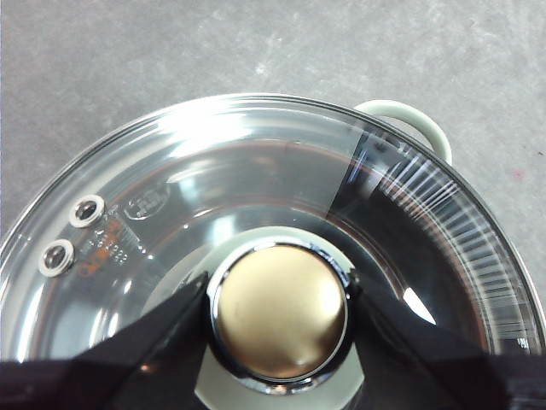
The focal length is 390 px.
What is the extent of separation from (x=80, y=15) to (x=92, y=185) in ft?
1.015

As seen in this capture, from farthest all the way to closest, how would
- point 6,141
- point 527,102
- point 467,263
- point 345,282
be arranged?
1. point 527,102
2. point 6,141
3. point 467,263
4. point 345,282

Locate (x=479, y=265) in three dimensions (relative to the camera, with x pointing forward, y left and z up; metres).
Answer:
(0.192, -0.099, -0.029)

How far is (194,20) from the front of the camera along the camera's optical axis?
41.2 cm

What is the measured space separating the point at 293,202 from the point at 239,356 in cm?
11.5

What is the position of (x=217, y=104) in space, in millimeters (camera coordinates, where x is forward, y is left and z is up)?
(216, 34, 56)

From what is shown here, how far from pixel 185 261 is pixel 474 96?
0.340 m

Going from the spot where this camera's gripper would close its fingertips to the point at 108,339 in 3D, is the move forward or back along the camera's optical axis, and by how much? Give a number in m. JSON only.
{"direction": "back", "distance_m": 0.031}

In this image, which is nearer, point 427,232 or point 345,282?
point 345,282

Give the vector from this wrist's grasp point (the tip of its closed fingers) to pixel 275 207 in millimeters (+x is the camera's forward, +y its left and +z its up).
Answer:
(88, 2, 26)

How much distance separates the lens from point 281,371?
119mm

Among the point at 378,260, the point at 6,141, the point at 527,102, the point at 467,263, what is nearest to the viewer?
the point at 467,263

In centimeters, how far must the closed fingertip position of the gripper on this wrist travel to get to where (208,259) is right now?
3.3

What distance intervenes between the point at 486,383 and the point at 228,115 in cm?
17.3

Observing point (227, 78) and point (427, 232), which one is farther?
point (227, 78)

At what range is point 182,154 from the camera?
0.206 metres

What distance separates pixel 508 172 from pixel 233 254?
327mm

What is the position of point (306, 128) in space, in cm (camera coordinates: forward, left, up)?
(21.8, -1.5, 4.3)

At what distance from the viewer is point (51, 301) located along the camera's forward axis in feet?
0.580

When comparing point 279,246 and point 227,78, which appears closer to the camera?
point 279,246

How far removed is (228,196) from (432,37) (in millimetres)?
334

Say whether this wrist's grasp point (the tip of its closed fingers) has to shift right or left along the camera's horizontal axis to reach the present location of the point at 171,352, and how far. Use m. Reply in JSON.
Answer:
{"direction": "left", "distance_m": 0.029}

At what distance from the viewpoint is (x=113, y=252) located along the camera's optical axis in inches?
7.69

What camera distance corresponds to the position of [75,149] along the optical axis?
1.131ft

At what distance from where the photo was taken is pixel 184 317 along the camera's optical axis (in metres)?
0.113

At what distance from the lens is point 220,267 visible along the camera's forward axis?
0.435 ft

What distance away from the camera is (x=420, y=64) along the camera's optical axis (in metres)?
0.406
